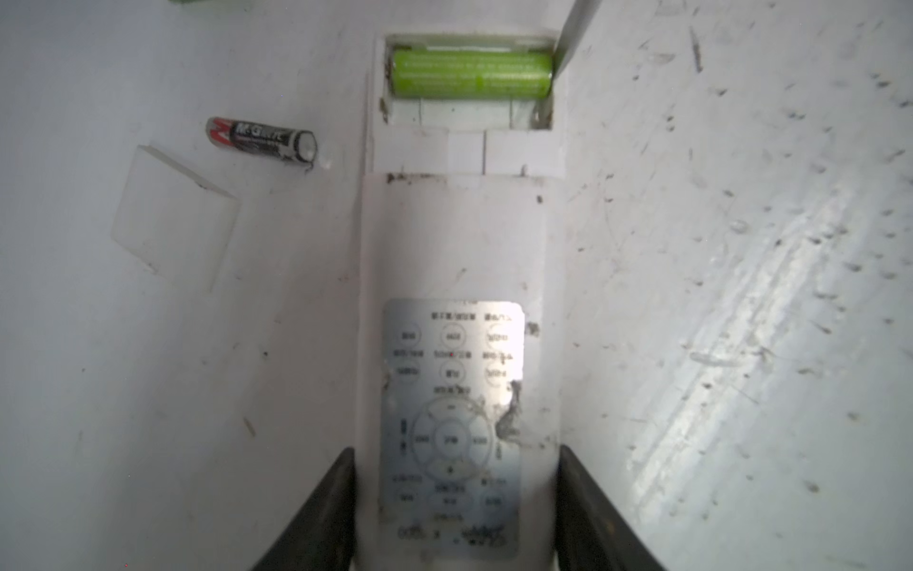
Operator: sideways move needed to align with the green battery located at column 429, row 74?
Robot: Left: 0.005 m.
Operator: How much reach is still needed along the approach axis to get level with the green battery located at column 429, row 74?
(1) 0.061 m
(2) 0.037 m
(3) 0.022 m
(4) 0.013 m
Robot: (2)
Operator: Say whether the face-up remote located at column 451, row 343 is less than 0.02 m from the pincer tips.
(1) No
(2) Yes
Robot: (1)
